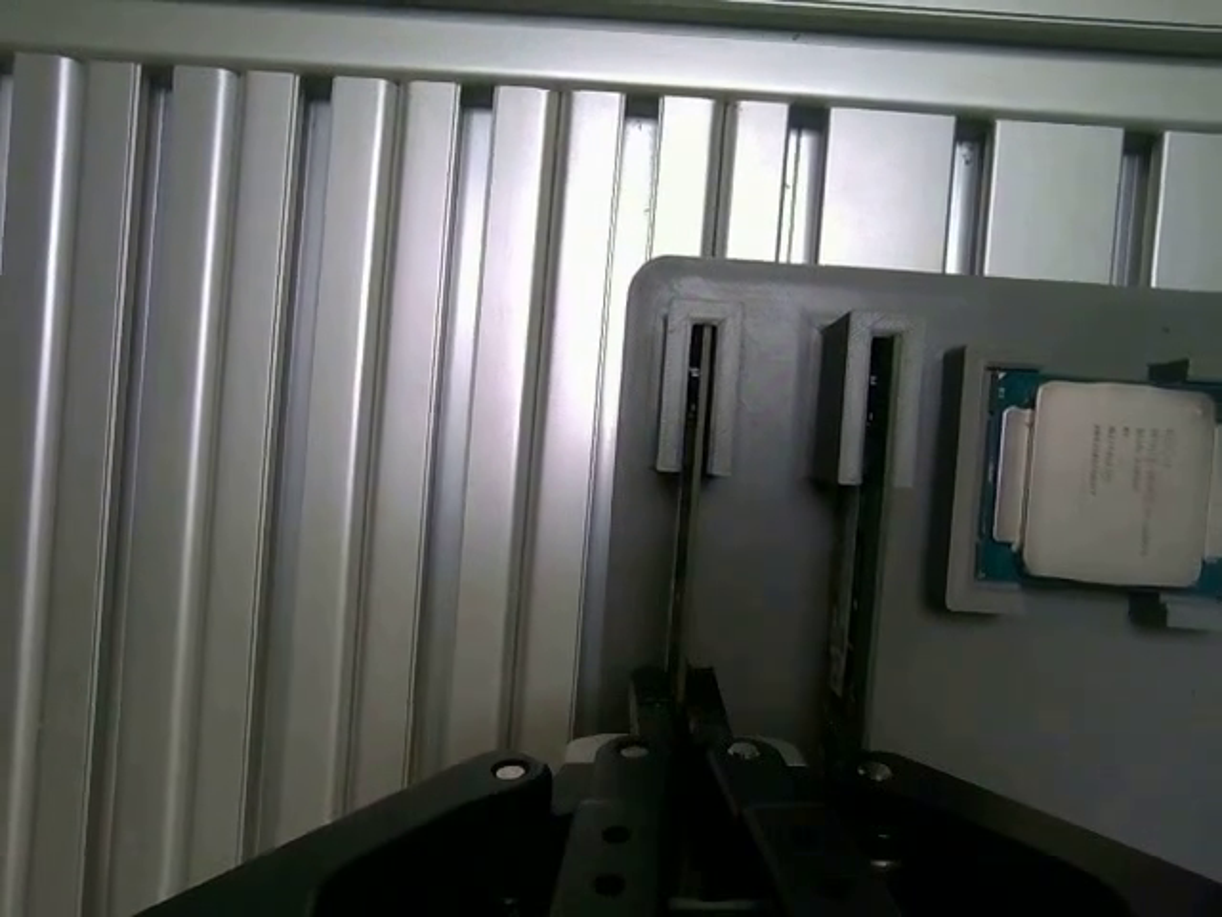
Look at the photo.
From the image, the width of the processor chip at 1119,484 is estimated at 4.4cm.
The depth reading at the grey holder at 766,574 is 17.3cm.
